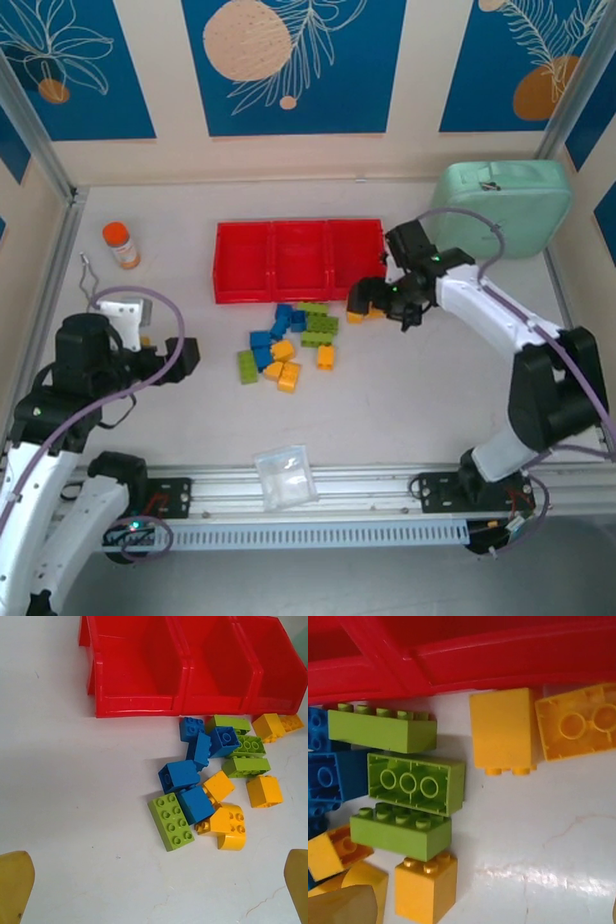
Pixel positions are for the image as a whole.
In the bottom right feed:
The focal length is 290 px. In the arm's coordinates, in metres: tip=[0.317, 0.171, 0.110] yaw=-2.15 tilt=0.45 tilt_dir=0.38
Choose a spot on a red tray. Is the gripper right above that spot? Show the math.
Red tray: at (500, 657)
Spot straight below the gripper: (551, 818)
Gap right in the picture ≈ -0.019 m
Gap up in the picture ≈ 0.086 m
Picture right, in the arm's axes = (cos(yaw), sin(yaw)) = (cos(-2.15), sin(-2.15)) = (-0.547, -0.837)
Picture up, in the arm's axes = (-sin(yaw), cos(yaw)) = (0.837, -0.547)
Move = gap right × picture right + gap up × picture up = -0.019 × (-0.547, -0.837) + 0.086 × (0.837, -0.547) = (0.082, -0.031) m
Goal = tip + move = (0.317, 0.171) + (0.082, -0.031) = (0.399, 0.140) m
Distance to move = √(0.082² + (-0.031)²) = 0.088 m
Lined up (within 0.02 m)? 0.088 ≥ 0.02, so no
